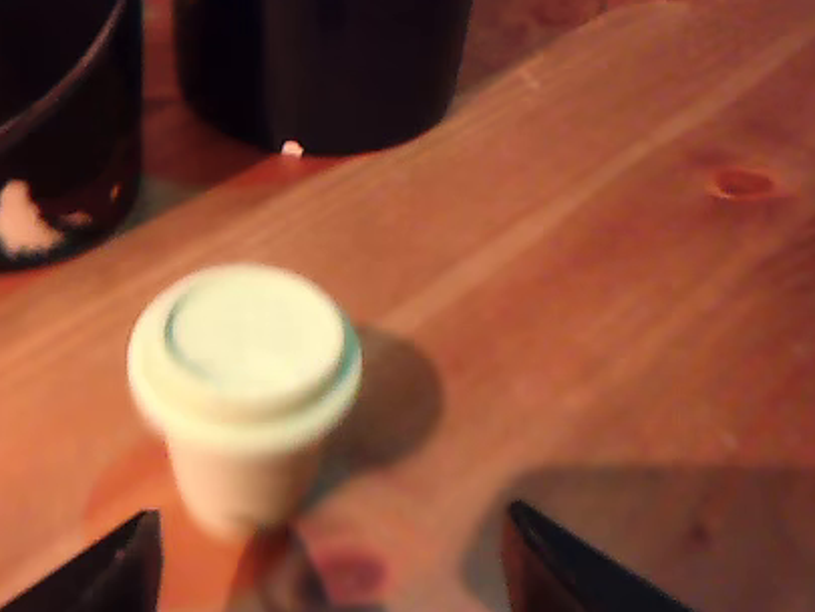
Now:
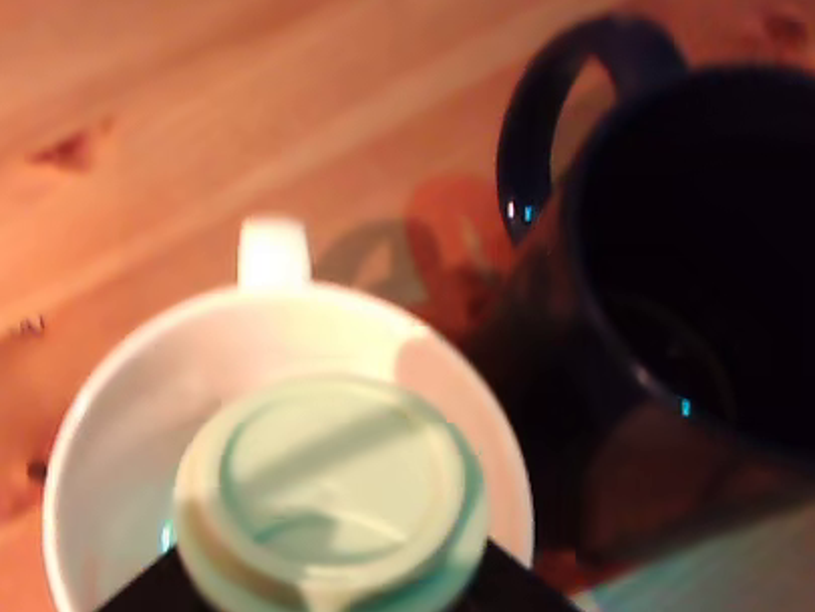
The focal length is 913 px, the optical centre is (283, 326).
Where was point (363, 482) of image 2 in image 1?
out of view
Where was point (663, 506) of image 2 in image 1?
out of view
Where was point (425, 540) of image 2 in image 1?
moved
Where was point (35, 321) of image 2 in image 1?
out of view
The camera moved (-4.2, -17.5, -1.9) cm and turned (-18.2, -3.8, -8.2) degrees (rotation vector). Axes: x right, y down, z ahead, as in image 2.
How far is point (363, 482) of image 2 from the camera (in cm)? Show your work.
Match in image 1: out of view, so can't triangulate
Depth by eye ~ 9.9 cm
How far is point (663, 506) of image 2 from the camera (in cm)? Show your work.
Match in image 1: out of view, so can't triangulate
Depth by eye ~ 18.1 cm
